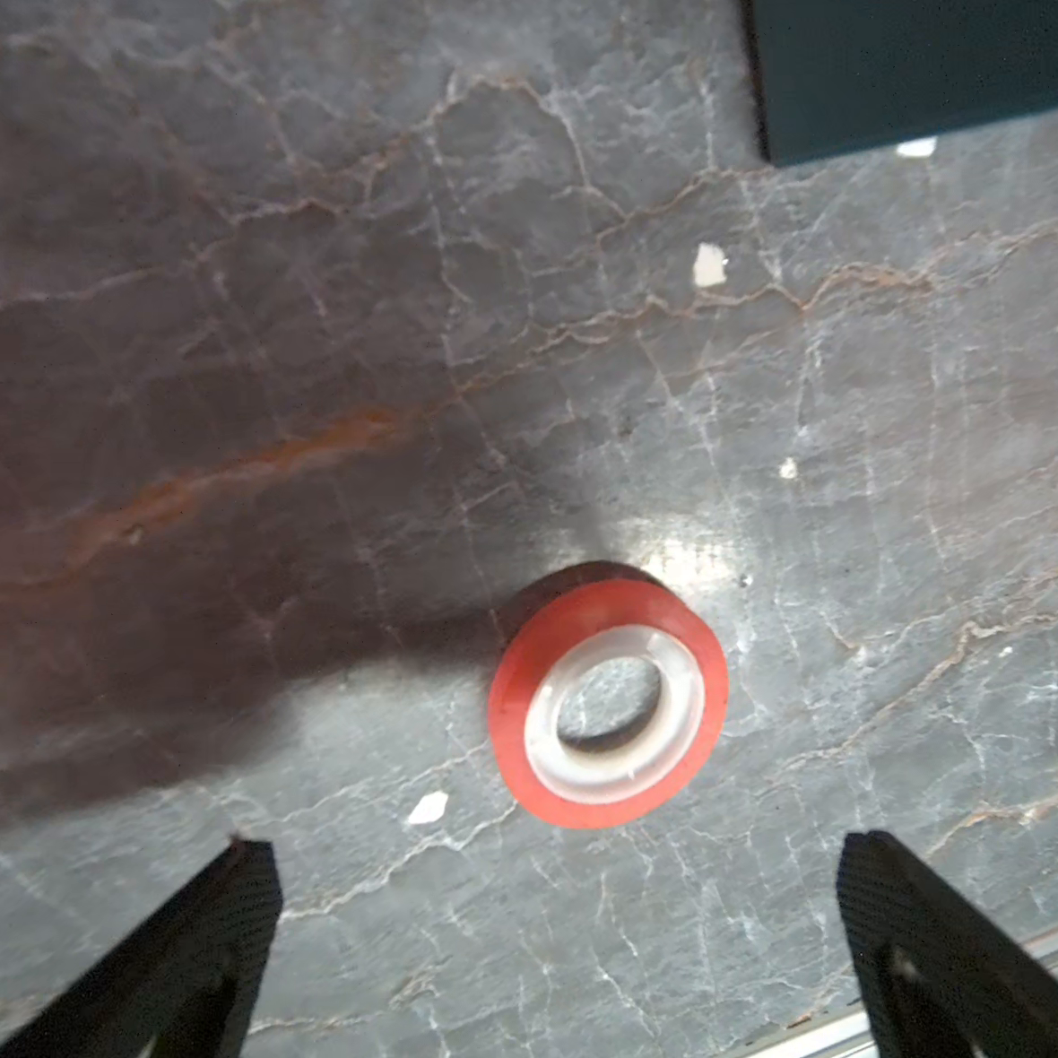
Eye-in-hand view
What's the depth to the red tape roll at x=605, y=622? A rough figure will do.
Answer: 12 cm
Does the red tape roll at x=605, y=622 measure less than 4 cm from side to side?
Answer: no
